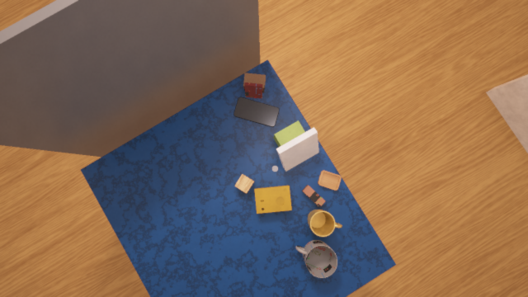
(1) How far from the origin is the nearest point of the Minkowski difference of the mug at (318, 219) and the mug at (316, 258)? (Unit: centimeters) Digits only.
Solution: 2.9
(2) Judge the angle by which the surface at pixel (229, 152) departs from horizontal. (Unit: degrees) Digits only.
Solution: 0
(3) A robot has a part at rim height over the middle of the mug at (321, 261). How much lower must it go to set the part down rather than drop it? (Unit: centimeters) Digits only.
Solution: 9.0
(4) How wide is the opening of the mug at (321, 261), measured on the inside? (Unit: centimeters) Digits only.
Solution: 9.7
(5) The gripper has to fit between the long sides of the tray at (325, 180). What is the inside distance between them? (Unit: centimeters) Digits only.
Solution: 4.3
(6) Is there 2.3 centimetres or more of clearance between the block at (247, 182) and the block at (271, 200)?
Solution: No.
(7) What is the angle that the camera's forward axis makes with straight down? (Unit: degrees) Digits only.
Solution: 5
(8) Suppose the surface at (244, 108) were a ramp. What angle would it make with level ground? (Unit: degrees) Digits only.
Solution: 0
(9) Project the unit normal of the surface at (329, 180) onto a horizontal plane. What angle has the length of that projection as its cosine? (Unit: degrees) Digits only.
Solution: 90
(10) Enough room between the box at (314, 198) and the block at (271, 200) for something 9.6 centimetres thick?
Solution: No.
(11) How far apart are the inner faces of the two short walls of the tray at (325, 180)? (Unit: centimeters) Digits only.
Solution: 6.0
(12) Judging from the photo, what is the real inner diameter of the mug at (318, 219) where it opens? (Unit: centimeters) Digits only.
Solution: 7.2
